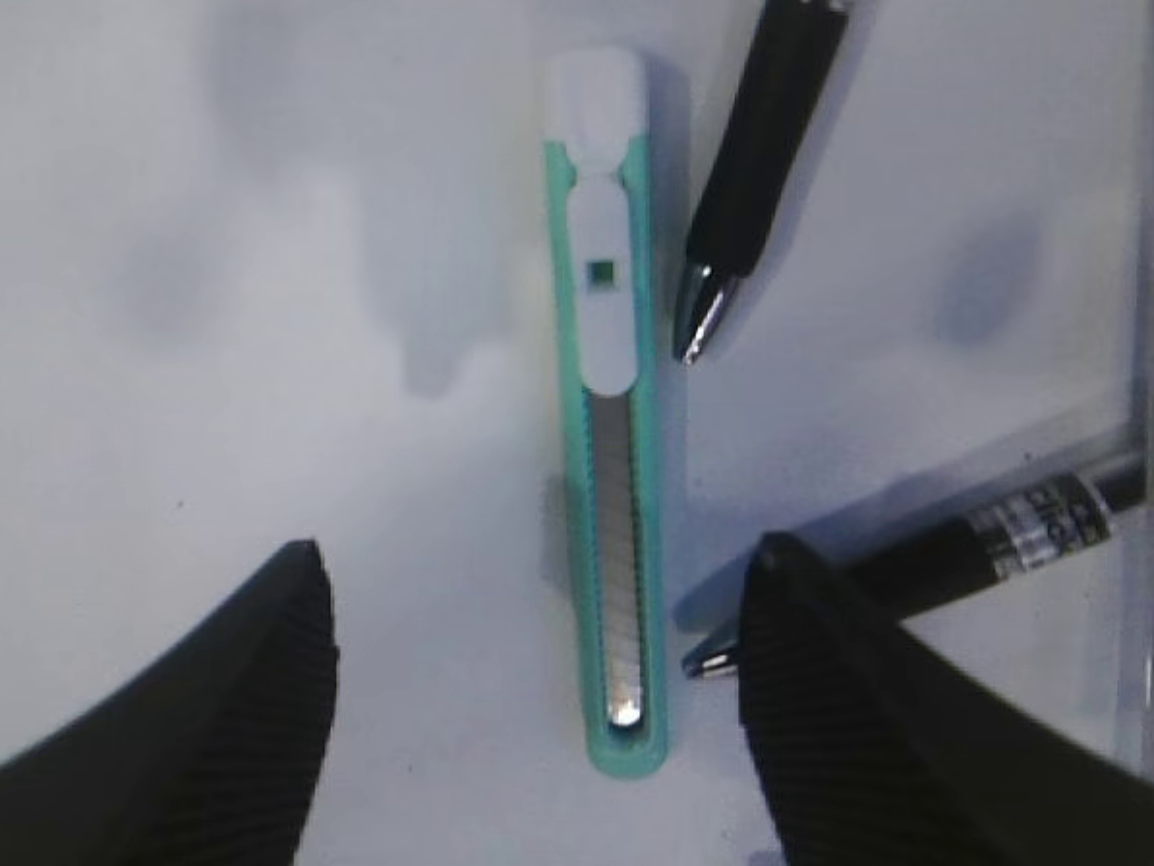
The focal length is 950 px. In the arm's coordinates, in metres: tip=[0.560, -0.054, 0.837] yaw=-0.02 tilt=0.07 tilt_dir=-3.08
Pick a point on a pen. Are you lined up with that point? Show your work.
Pen: at (808, 4)
Going straight down, the gripper lands at: (543, 407)
Offset right in the image ≈ 0.037 m
Offset up in the image ≈ 0.065 m
Image right, in the arm's axes = (cos(yaw), sin(yaw)) = (cos(-0.02), sin(-0.02)) = (1.000, -0.020)
Image up, in the arm's axes = (-sin(yaw), cos(yaw)) = (0.020, 1.000)
Move = offset right × image right + offset up × image up = 0.037 × (1.000, -0.020) + 0.065 × (0.020, 1.000) = (0.038, 0.064) m
Goal = tip + move = (0.560, -0.054) + (0.038, 0.064) = (0.598, 0.010) m
Distance to move = √(0.038² + 0.064²) = 0.074 m
Lined up (within 0.02 m)? 0.074 ≥ 0.02, so no
